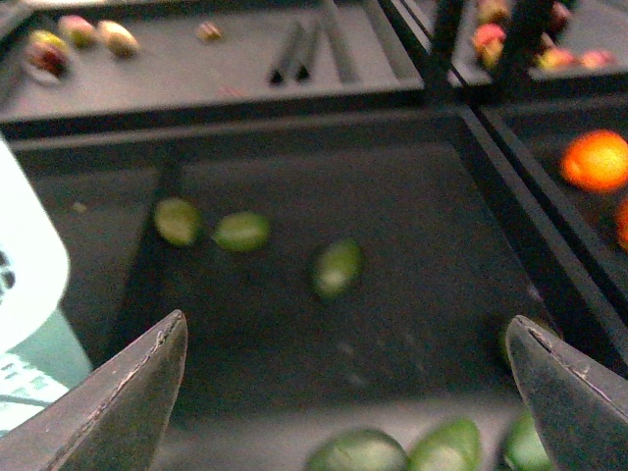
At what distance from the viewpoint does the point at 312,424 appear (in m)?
0.434

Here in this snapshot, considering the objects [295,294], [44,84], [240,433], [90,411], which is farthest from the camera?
[44,84]

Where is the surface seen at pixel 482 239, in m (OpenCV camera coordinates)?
(0.263, 0.000, 0.610)

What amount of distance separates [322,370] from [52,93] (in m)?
1.014

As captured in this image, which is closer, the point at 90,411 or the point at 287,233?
the point at 90,411

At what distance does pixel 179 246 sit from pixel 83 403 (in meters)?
0.572

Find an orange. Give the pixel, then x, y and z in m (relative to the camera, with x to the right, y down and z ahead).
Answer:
(596, 160), at (0.471, -0.133, 0.646)

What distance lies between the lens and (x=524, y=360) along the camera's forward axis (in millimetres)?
92

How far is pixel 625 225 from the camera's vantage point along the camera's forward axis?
58.7 centimetres

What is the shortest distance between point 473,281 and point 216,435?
0.391 meters

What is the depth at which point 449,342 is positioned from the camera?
49.3 centimetres

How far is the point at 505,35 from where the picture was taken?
2.283 ft

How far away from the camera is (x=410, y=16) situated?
106.1 centimetres

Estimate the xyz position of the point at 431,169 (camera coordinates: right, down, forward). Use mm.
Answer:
(221, -134, 735)

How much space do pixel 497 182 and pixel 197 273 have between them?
0.489 m

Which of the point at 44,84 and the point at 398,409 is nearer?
the point at 398,409

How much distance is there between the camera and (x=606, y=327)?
42.8 cm

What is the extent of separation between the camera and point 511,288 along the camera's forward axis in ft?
1.792
